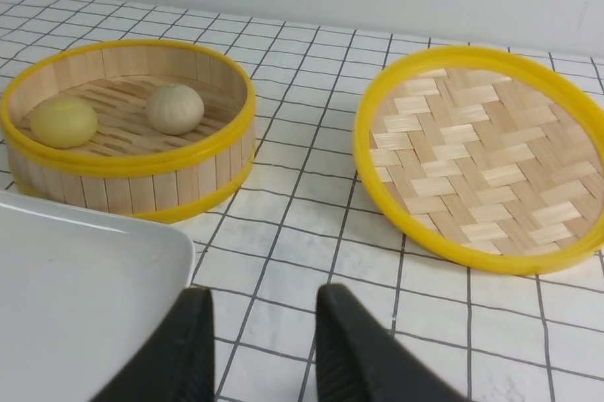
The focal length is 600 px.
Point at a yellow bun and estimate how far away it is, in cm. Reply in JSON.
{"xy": [63, 118], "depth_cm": 51.5}
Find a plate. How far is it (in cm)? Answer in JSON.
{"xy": [2, 298], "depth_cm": 41.7}
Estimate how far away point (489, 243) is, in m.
0.456
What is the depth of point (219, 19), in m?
0.843
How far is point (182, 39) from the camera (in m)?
0.787
